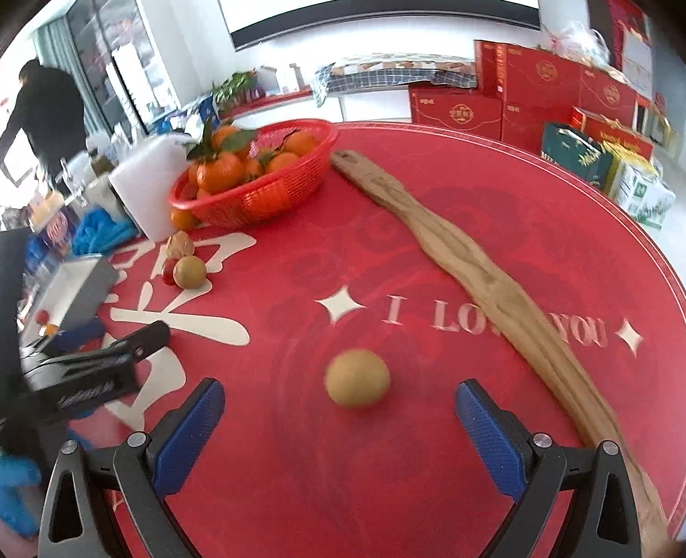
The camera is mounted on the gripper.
1. What's the depth of the spot at (247, 426) in this frame?
11.8 cm.
2. Find the distance between the spot at (487, 349) and the camera.
12.2 cm.
3. From this vantage point, how far off is the spot at (199, 354)?
15.3 cm.
4. between the spot at (498, 234) and the spot at (191, 516) which is further from camera
The spot at (498, 234).
5. Tell me whether the spot at (517, 328) is closer to the camera than the spot at (211, 296). Answer yes or no.
Yes.
